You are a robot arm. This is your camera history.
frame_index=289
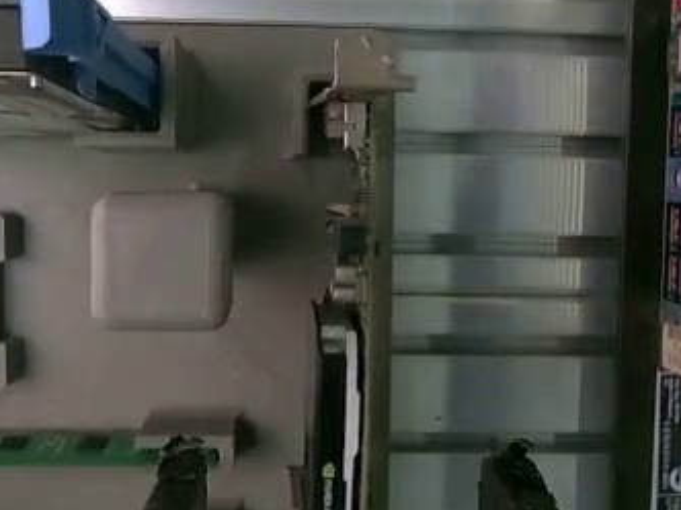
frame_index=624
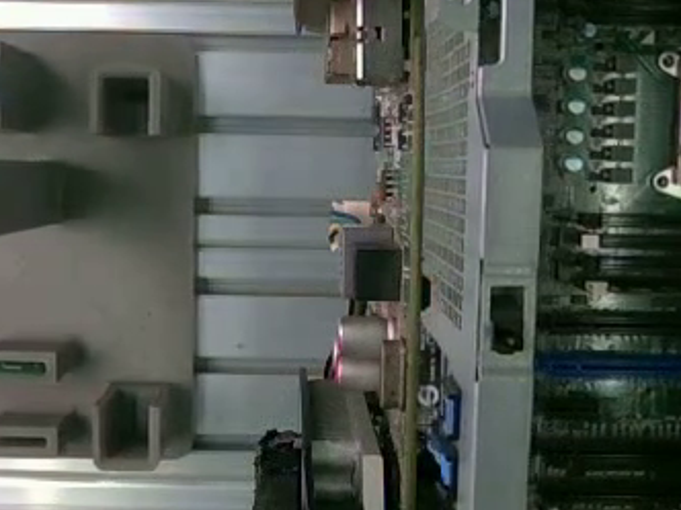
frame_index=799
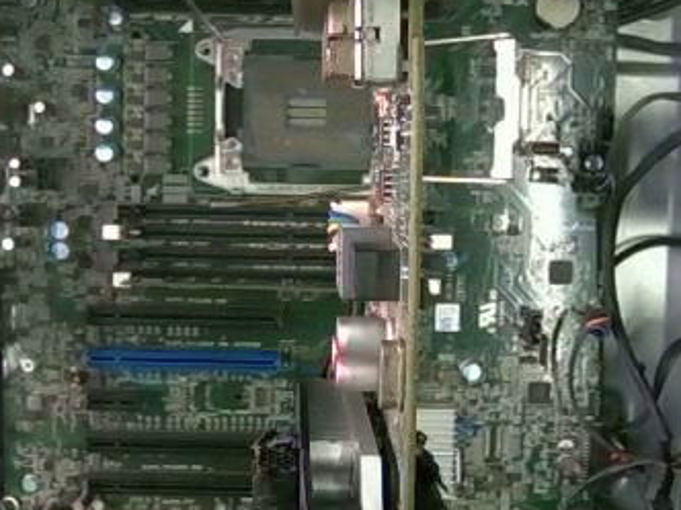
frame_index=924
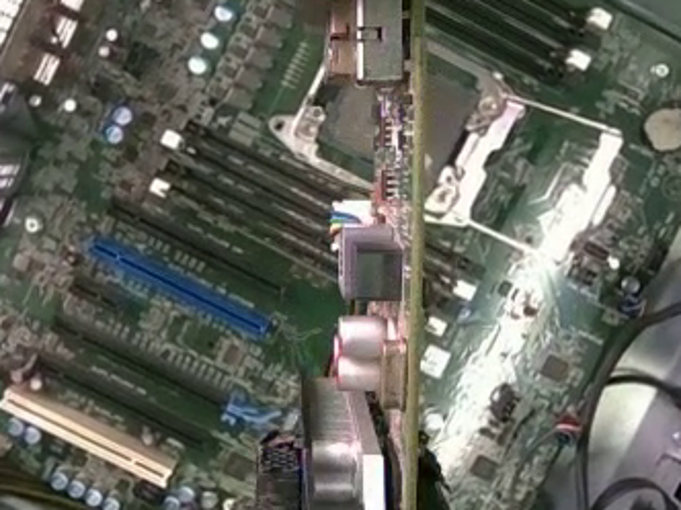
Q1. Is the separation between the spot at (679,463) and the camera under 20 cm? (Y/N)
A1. N

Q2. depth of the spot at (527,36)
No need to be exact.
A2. 37 cm

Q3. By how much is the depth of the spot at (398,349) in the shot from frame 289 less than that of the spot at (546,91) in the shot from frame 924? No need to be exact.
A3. 5 cm

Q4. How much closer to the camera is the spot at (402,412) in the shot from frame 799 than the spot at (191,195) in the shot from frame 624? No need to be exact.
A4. 26 cm

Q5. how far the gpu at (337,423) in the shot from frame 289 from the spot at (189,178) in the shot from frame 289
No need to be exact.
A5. 11 cm

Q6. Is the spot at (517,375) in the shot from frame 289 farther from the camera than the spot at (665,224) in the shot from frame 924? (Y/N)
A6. N

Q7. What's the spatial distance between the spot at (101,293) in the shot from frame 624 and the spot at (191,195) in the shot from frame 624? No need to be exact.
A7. 7 cm

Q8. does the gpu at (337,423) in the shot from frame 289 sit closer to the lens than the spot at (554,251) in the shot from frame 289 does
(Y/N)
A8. Y

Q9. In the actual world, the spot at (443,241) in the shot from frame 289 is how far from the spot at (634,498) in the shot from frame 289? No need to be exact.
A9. 12 cm

